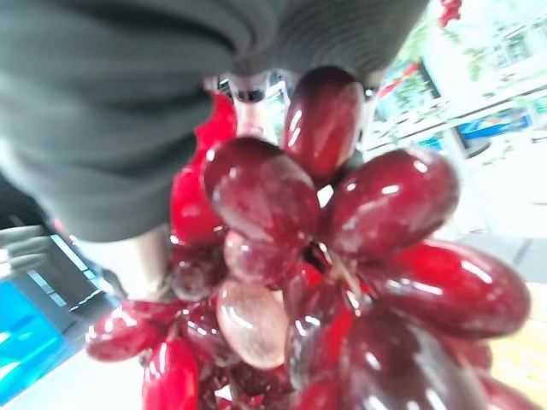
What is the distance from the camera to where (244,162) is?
7.8 cm

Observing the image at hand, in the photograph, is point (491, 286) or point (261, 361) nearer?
point (491, 286)

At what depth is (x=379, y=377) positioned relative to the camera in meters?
0.071

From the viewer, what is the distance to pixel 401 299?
80 mm

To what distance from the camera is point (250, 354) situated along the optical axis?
106 mm

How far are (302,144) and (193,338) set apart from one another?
95mm

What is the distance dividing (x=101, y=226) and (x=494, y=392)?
0.392 feet

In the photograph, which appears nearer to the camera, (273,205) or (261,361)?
(273,205)

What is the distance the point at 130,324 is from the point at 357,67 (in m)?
0.131

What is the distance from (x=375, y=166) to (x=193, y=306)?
0.312 ft

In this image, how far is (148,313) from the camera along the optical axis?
11.8 centimetres

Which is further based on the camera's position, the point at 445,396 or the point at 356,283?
the point at 356,283

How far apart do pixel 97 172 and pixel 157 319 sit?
0.283ft

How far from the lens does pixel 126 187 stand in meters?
0.062

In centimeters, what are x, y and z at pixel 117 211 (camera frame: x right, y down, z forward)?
(-3.6, -0.1, 6.7)

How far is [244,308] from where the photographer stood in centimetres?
10.6

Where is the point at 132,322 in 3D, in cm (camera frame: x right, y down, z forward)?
(-5.6, 4.6, 11.8)

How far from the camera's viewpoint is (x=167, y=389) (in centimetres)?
11.0

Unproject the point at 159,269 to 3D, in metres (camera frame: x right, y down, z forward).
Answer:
(-0.035, 0.018, 0.093)

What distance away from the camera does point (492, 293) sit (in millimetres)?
72

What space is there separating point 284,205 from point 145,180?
0.122 ft
